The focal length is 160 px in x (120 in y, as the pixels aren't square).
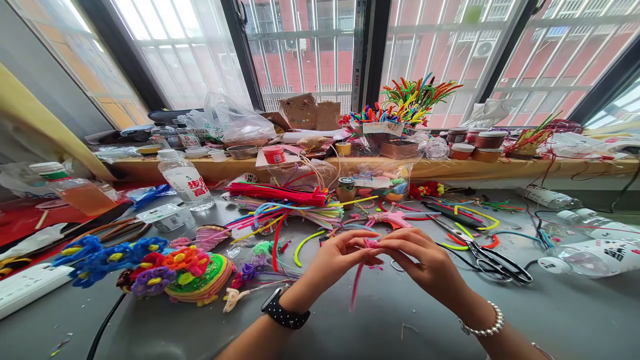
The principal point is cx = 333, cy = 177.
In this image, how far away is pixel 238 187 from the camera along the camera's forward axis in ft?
1.527

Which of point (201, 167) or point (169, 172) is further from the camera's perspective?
point (201, 167)

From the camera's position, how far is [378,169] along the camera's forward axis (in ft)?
1.613

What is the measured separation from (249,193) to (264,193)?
5.7cm

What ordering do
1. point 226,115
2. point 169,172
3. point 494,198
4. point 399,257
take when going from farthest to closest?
point 226,115
point 494,198
point 169,172
point 399,257

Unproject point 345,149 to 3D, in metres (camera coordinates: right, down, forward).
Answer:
(0.044, -0.137, 0.591)

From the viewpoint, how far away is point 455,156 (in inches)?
21.10

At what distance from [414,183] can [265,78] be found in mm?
1184

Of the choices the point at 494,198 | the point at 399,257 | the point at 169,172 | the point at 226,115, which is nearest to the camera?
the point at 399,257

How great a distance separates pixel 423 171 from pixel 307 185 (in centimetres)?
38.9

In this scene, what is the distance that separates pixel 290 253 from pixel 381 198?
332 mm

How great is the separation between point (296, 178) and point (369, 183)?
23.7 cm

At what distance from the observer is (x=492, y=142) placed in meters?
0.490

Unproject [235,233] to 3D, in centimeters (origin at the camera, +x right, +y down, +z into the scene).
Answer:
(-23.6, 17.7, 37.9)

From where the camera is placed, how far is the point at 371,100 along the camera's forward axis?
37.59 inches

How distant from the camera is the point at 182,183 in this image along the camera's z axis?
391 mm

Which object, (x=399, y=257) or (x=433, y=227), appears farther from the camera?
(x=433, y=227)

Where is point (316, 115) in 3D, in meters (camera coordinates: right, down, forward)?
(-0.112, -0.545, 1.036)

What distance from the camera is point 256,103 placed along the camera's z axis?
3.269 ft

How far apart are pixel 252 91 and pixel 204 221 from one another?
100.6 centimetres

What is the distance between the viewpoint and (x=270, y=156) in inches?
18.43

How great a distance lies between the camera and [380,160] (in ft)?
1.661
